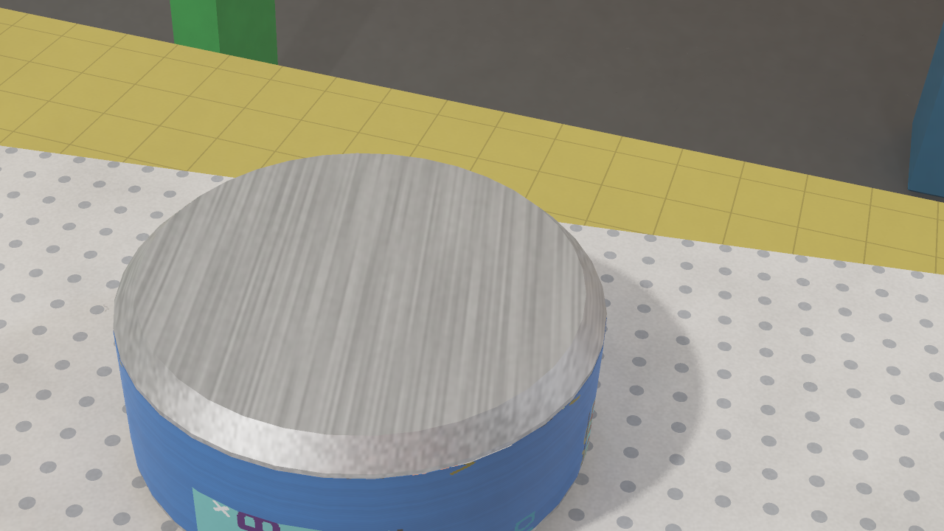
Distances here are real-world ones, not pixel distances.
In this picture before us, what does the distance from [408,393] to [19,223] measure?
0.13 m

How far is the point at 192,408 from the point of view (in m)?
0.19

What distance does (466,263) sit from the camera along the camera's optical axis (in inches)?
8.74

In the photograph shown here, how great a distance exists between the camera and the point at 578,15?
184.5 cm

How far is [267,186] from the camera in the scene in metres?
0.24

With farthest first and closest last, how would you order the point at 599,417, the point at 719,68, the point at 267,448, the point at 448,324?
the point at 719,68, the point at 599,417, the point at 448,324, the point at 267,448

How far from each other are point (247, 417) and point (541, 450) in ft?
0.15

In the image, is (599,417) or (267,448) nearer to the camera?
(267,448)

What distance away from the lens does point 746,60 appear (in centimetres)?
176.4

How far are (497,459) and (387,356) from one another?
24 millimetres

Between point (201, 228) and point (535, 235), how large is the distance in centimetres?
6.0

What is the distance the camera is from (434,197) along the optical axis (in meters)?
0.24

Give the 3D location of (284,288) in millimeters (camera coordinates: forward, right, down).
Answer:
(214, -32, 4)

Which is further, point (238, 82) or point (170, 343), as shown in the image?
point (238, 82)

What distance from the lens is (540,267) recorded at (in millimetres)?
222

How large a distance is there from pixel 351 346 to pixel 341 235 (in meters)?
0.03

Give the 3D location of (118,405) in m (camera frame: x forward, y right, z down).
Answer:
(0.239, -0.067, 0.026)

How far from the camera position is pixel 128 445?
0.23 meters

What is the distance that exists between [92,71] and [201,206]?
127 millimetres

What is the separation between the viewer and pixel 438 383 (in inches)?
7.78

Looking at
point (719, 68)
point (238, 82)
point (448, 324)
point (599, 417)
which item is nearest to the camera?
point (448, 324)

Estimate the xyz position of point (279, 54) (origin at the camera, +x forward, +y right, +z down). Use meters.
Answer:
(1.711, -0.261, -0.286)
